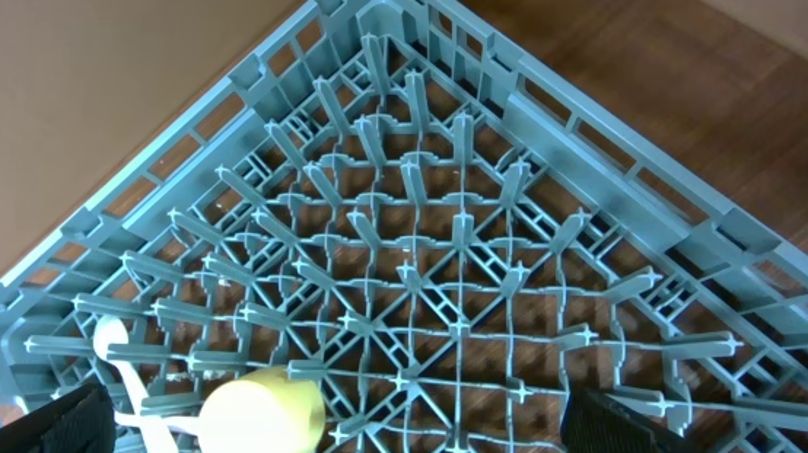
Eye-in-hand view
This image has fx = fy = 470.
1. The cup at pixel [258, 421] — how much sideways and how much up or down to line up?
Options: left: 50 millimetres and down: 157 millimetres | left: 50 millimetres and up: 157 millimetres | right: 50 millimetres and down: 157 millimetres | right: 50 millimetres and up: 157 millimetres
left: 50 millimetres and down: 157 millimetres
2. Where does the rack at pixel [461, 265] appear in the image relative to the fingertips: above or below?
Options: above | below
above
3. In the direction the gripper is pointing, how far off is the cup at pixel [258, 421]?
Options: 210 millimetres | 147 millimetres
147 millimetres
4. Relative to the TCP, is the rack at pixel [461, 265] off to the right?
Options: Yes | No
Yes
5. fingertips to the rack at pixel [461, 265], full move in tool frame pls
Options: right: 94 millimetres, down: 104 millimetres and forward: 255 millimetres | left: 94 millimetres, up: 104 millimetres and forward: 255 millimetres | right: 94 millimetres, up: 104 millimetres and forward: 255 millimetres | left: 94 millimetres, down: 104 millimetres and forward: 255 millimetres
right: 94 millimetres, down: 104 millimetres and forward: 255 millimetres
